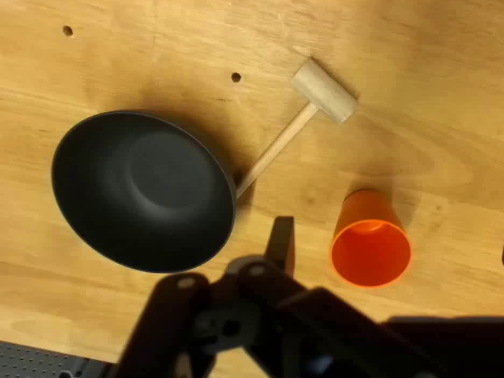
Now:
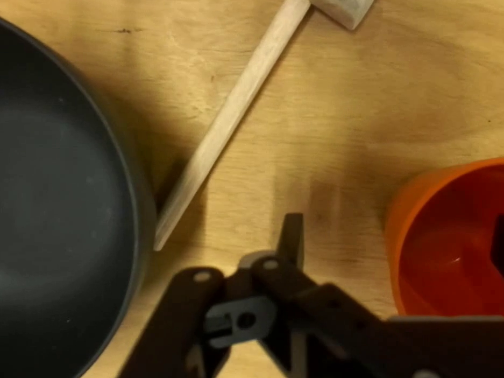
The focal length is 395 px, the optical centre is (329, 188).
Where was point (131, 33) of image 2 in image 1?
[225, 101]
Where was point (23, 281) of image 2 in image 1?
[163, 208]
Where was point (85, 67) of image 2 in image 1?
[200, 114]
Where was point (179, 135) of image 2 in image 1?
[245, 154]
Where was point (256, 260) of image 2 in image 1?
on the gripper
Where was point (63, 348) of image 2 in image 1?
[190, 245]
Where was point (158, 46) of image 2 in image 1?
[238, 110]
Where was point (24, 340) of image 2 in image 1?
[169, 237]
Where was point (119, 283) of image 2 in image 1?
[214, 221]
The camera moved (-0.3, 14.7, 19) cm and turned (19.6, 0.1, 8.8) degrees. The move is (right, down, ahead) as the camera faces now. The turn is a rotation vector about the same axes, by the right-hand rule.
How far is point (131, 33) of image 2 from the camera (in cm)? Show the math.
Match in image 1: (225, 101)
Lens distortion: small
With the camera's turn undone = (225, 101) rotated by (-19.6, -0.1, -8.8) degrees = (224, 254)
Parallax in y = 254 - 33 = 221 px
Pixels from centre = 254 - 188 = 66 px
Depth = (focal length * move down - pixels from centre * move ahead) / parallax = (395 * 14.7 - 66 * 19) / 221 = (5806.5 - 1254) / 221 = 4552.5 / 221 = 20.6 cm
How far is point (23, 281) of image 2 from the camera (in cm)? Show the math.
Match in image 1: (163, 208)
Lens distortion: small
With the camera's turn undone = (163, 208) rotated by (-19.6, -0.1, -8.8) degrees = (163, 380)
Parallax in x = 163 - 23 = 140 px
Pixels from centre = 163 - 329 = -166 px
Depth = (focal length * move right - pixels from centre * move ahead) / parallax = (395 * (-0.3) - (-166) * 19) / 140 = (-118.5 - (-3154)) / 140 = 3035.5 / 140 = 21.7 cm
